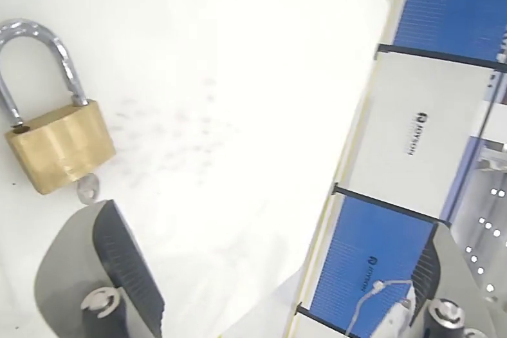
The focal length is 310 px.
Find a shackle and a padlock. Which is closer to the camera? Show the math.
Shackle: pixel (12, 29), depth ≈ 12.4 cm
Padlock: pixel (58, 147), depth ≈ 15.0 cm
Comparison: 12.4 < 15.0
Closer: shackle
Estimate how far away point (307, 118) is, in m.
0.437
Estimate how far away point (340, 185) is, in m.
3.386
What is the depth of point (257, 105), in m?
0.311
